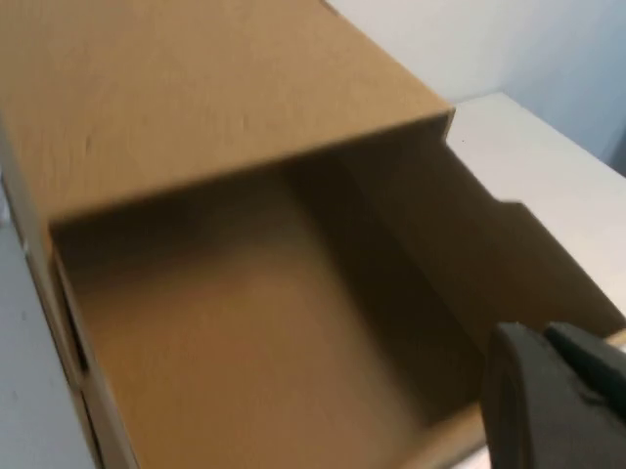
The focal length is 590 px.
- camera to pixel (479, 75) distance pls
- 90.9 centimeters.
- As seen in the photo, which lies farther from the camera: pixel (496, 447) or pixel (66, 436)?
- Pixel (66, 436).
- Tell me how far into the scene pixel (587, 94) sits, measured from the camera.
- 102.7 centimeters.
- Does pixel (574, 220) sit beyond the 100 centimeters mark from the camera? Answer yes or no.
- No.
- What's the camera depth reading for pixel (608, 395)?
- 8.9 centimeters.
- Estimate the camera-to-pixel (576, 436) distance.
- 7.7 centimeters.
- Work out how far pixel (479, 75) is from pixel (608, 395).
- 88.9 centimeters.
